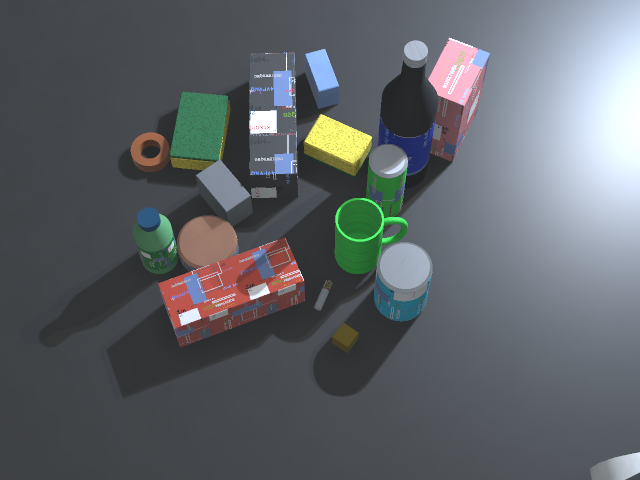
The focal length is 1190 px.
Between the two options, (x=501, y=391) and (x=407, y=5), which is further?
(x=407, y=5)

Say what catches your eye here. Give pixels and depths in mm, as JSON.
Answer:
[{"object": "can", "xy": [402, 281], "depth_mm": 1563}]

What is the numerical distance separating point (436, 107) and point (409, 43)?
0.124m

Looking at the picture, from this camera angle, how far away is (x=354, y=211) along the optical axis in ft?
5.401

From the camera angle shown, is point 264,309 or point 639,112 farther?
point 639,112

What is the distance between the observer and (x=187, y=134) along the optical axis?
174.3cm

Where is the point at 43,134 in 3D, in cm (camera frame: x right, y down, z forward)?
(-41.4, -15.8, 178.6)

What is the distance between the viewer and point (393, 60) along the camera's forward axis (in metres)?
1.840

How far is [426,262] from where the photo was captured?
5.167 ft

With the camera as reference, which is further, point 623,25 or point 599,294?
point 623,25

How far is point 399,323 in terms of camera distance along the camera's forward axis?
5.433 ft

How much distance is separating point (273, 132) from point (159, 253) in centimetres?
24.2

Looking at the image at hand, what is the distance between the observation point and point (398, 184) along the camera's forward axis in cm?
163.2

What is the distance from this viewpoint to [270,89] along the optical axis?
173.4cm

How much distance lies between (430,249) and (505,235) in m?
0.111

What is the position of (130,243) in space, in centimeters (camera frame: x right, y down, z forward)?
(-27.2, 0.5, 170.9)

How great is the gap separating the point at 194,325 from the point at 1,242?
332mm

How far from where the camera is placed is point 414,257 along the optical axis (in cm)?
157.8
